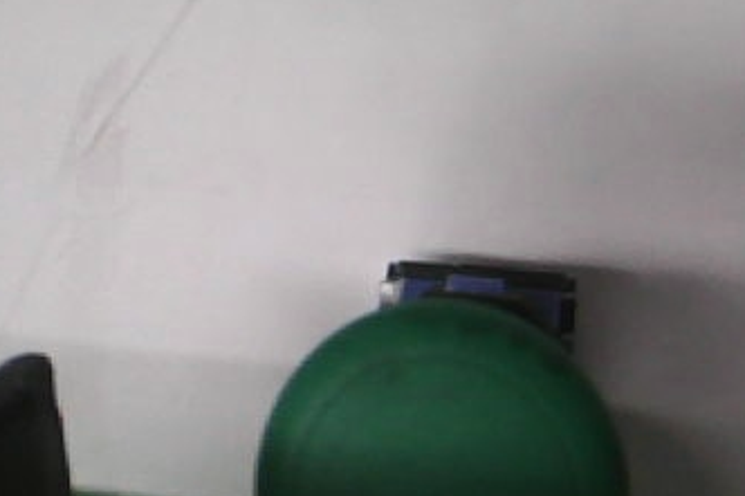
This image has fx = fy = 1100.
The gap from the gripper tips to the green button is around 0.5 centimeters.
